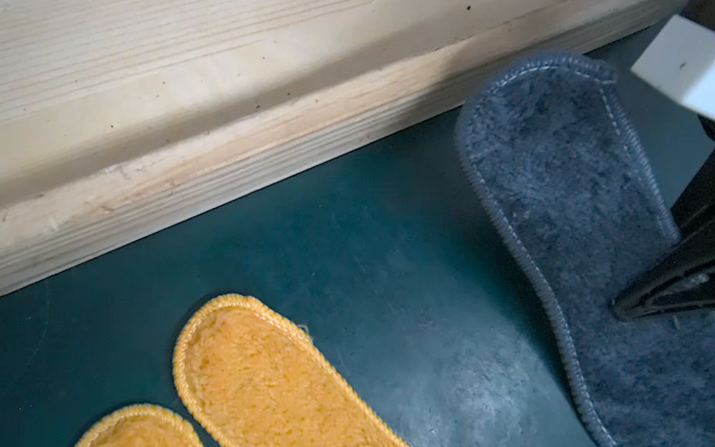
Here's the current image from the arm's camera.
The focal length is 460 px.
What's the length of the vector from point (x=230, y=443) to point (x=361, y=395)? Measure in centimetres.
Best guess: 6.7 cm.
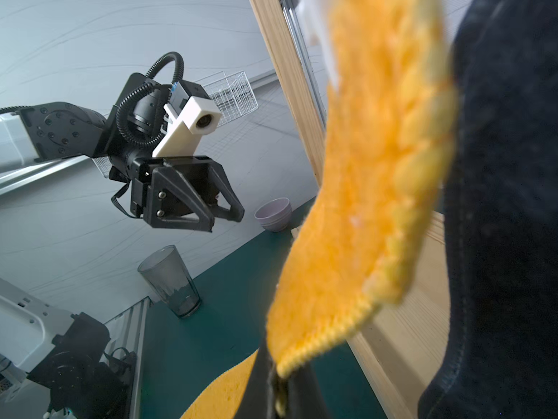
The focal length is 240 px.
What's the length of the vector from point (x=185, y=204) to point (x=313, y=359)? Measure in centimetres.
Best guess: 26.5 cm.
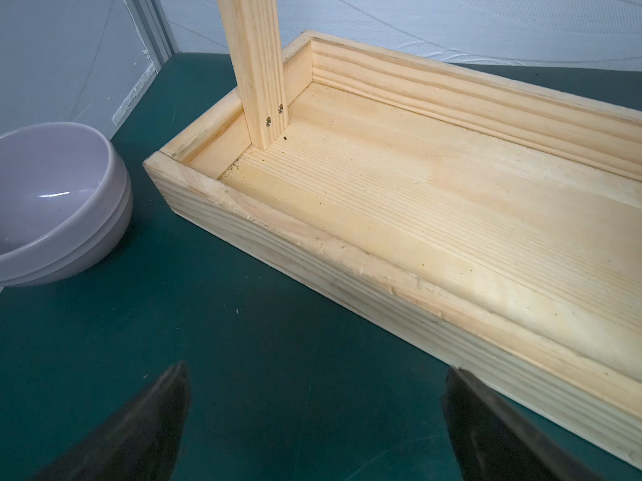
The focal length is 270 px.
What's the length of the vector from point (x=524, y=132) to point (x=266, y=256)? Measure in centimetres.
Best guess: 26.0 cm.
